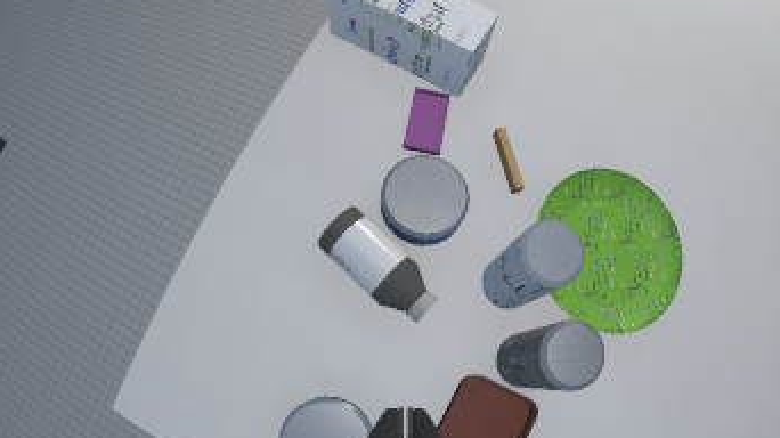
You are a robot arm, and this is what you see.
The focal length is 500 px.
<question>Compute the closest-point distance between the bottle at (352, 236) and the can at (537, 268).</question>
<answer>about 49 millimeters</answer>
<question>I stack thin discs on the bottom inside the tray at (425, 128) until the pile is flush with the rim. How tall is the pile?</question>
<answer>about 8 millimeters</answer>
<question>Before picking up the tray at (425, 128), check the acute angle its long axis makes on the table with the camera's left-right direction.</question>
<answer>about 79 deg</answer>
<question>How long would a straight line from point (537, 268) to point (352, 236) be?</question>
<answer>about 166 millimeters</answer>
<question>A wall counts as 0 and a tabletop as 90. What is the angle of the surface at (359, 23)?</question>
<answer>about 0 deg</answer>
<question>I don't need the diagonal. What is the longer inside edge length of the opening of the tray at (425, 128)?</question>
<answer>about 70 millimeters</answer>
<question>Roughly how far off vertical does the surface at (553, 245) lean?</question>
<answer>about 90 deg</answer>
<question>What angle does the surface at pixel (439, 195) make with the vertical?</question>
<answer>about 90 deg</answer>
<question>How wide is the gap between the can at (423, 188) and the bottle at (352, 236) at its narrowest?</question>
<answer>about 11 millimeters</answer>
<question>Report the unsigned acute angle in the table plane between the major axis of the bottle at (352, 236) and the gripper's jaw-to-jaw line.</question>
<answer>about 43 deg</answer>
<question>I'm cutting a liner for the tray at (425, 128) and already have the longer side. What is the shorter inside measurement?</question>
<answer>about 36 millimeters</answer>
